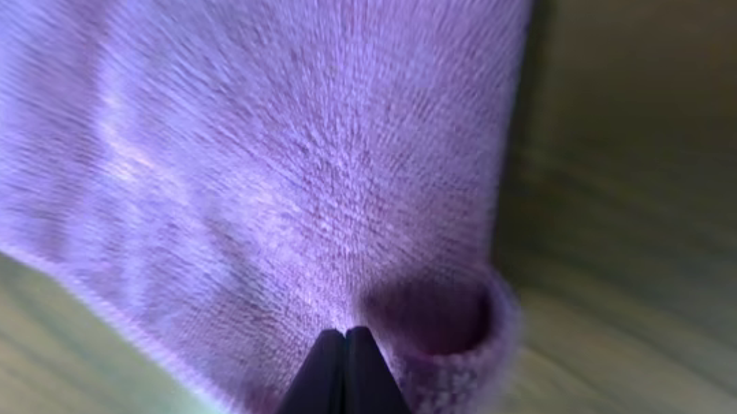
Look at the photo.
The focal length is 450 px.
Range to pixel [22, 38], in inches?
Roughly 4.3 inches.
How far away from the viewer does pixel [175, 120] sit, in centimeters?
Roughly 10.8 centimeters.
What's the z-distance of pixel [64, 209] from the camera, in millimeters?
Roughly 123 millimeters.
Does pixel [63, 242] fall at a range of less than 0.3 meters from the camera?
Yes.
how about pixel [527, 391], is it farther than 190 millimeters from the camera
No.
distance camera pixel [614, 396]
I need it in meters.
Roughly 0.110 meters.
